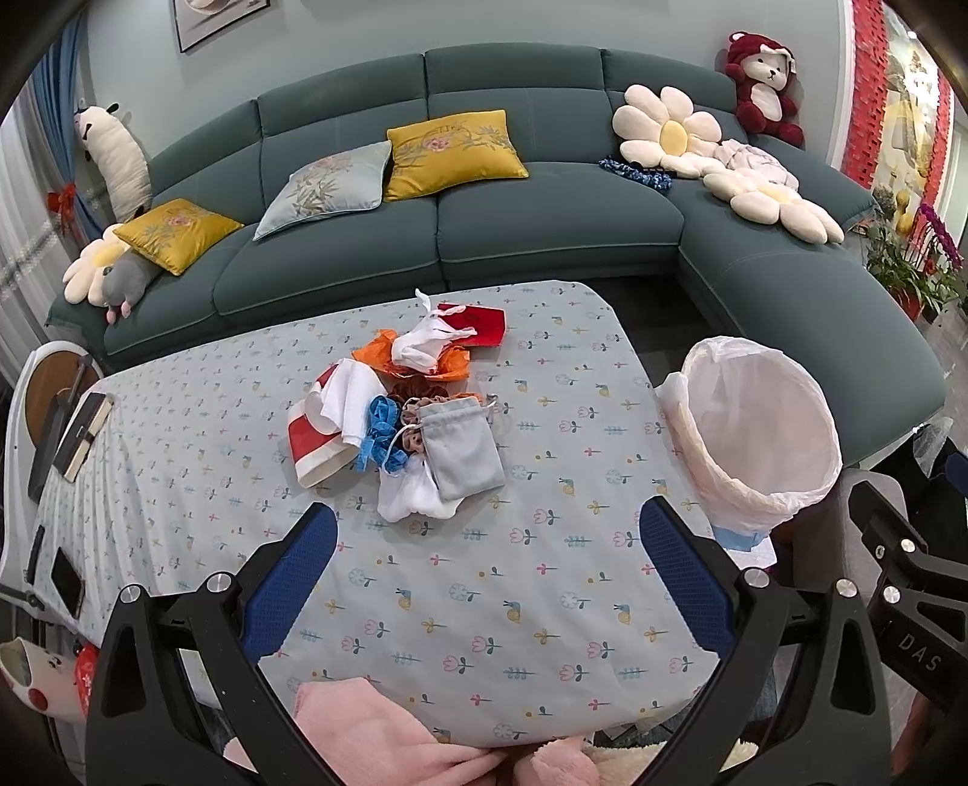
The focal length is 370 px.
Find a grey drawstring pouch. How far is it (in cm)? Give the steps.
Location: (458, 440)
Edges: (447, 401), (473, 493)
Span in the image = √((473 - 447)² + (493 - 401)²) = 96 px
True span ≈ 9.2 cm
Distance = focal length · true span / span in the image = 370 · 9.2 / 96 = 35.5 cm
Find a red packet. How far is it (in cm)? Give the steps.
Location: (485, 320)
Edges: (450, 325), (505, 325)
Span in the image = 505 - 450 = 55 px
True span ≈ 7.2 cm
Distance = focal length · true span / span in the image = 370 · 7.2 / 55 = 48.4 cm
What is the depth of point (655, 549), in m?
0.099
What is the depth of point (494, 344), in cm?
47.2
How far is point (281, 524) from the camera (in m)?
0.344
